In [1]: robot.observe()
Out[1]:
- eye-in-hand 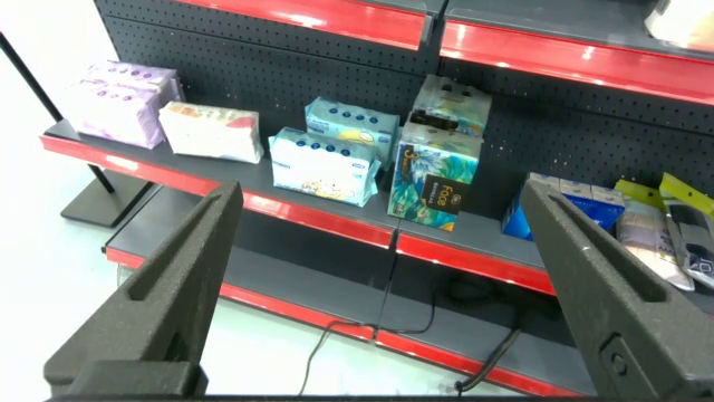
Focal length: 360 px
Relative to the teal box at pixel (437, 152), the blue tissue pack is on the left in the image.
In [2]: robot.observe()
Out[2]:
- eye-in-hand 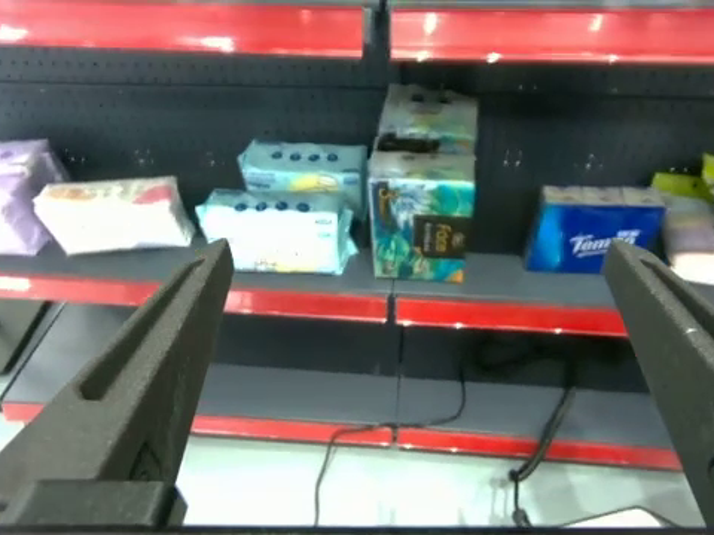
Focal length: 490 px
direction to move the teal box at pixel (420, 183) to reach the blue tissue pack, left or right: right
